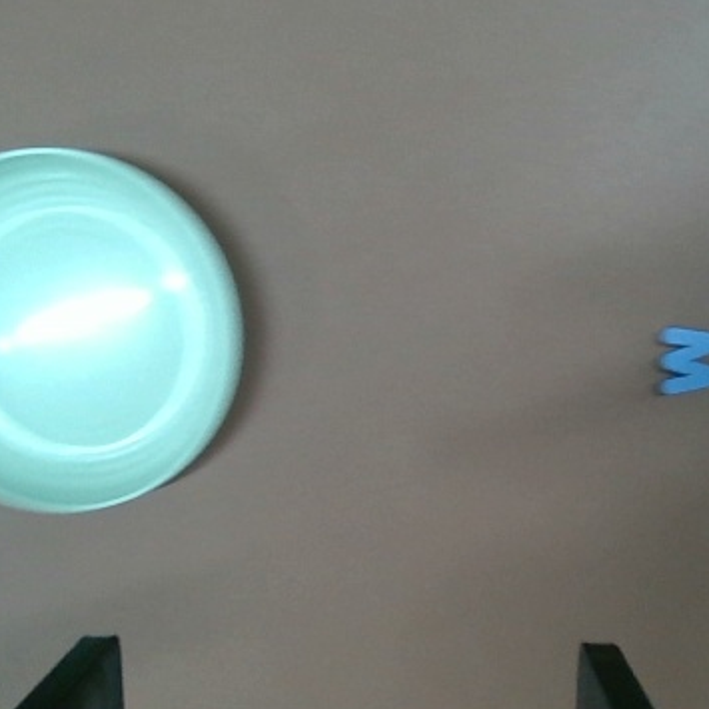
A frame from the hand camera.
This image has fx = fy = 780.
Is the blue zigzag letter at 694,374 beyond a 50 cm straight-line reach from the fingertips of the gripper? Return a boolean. False
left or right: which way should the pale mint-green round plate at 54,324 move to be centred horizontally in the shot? Right
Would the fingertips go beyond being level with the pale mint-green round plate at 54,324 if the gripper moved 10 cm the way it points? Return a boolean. False
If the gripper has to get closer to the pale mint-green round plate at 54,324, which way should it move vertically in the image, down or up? Up
